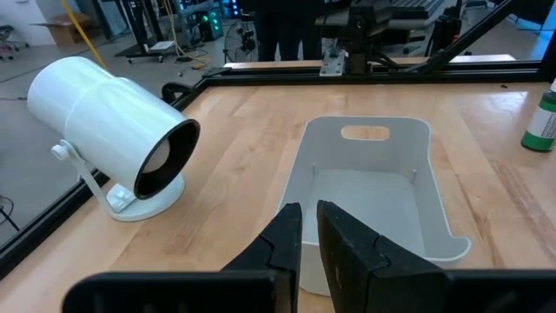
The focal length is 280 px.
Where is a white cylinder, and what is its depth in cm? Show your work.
Position in the image: (118, 124)
Edges: (83, 158), (136, 84)
Apparent size = sqrt((136 - 83)**2 + (158 - 84)**2) = 91 px
Physical size ~ 9.7 cm
Distance = focal length * physical size / apparent size = 280 * 9.7 / 91 = 29.8 cm
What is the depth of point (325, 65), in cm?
68.1
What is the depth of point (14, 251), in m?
0.319
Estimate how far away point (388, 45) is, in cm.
84.0
